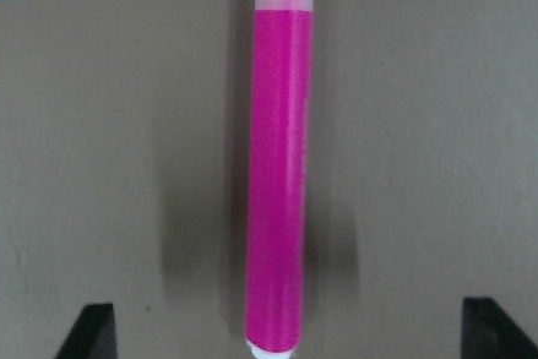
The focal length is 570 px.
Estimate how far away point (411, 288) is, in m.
0.170
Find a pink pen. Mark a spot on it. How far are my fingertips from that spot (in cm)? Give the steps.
Where the fingertips would meet: pixel (284, 313), depth ≈ 16.0 cm
Pink pen: pixel (280, 183), depth ≈ 15.1 cm
Ahead = object depth - fingertip depth = 15.1 - 16.0 = -0.9 cm
Right of the fingertips ≈ -0.2 cm
Down from the fingertips ≈ -3.8 cm
Total distance = sqrt(ahead^2 + right^2 + down^2) = sqrt((-0.9)^2 + (-0.2)^2 + (-3.8)^2) = 3.9 cm
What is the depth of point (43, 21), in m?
0.153
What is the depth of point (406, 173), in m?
0.165
